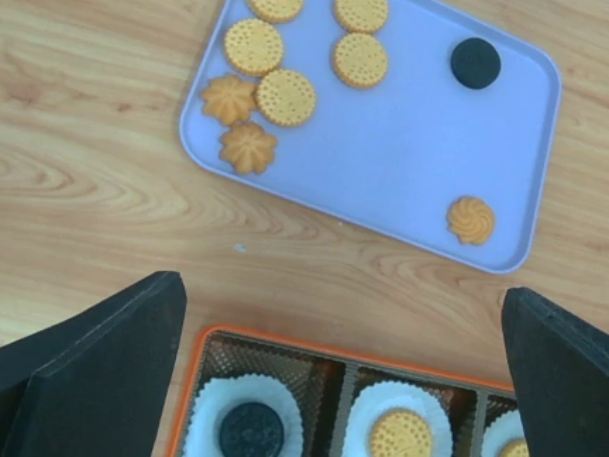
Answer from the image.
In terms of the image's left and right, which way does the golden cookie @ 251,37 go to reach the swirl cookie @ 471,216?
right

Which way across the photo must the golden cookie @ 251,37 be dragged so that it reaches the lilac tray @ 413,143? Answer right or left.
right

